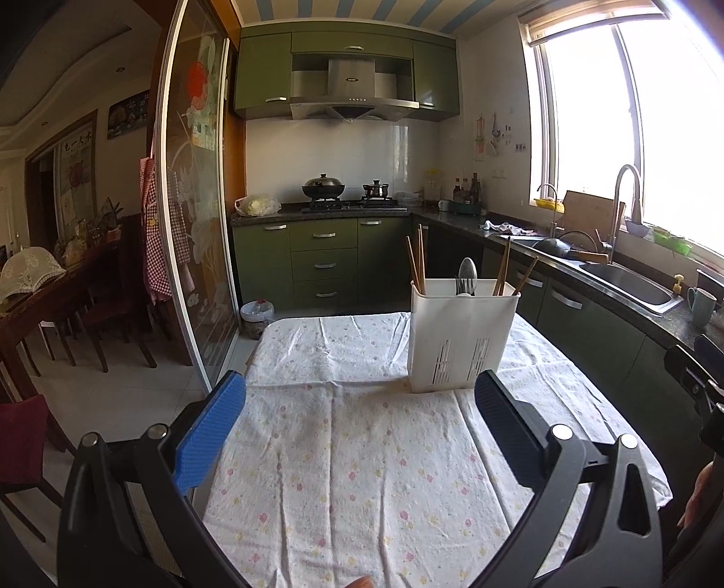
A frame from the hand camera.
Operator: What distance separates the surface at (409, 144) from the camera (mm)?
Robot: about 2228 mm
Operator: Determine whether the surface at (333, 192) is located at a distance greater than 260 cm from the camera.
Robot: no
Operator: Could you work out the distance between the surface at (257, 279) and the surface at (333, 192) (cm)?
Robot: about 84.0 cm
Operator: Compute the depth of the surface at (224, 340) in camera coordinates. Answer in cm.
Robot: about 154.1 cm
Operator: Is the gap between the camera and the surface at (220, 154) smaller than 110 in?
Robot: yes
